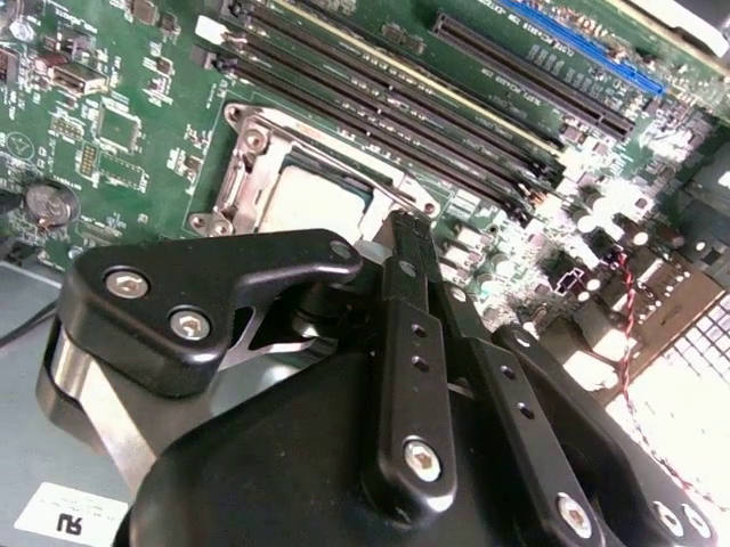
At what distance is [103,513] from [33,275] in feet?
0.434

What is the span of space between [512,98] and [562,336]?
11.8 cm

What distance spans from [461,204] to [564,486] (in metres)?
0.151

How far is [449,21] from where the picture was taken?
0.162m

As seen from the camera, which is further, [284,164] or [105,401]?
[284,164]

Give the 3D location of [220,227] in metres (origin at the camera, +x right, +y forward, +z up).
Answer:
(-0.067, 0.212, 0.021)

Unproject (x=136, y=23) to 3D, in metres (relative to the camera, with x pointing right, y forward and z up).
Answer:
(-0.090, 0.176, 0.098)

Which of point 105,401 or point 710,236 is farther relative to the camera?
point 710,236

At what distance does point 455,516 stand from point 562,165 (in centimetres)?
16.4

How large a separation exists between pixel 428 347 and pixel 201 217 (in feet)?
0.520

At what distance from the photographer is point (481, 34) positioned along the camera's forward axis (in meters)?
0.164

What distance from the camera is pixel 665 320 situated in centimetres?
20.1

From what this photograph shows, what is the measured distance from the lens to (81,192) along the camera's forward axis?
212 mm

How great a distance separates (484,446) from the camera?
8.1cm

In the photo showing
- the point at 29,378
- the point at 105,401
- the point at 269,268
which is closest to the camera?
the point at 105,401

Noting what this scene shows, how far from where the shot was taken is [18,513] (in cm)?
14.9

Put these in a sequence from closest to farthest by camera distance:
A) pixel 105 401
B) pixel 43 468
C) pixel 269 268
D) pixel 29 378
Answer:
pixel 105 401, pixel 269 268, pixel 43 468, pixel 29 378

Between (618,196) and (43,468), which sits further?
(618,196)

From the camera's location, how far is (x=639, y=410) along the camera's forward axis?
7.84 inches

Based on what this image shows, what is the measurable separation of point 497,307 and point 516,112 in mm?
97

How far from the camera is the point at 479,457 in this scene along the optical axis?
78 millimetres

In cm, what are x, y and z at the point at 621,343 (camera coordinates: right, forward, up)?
(11.9, 20.7, -3.4)

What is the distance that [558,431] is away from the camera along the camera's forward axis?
10.1 centimetres
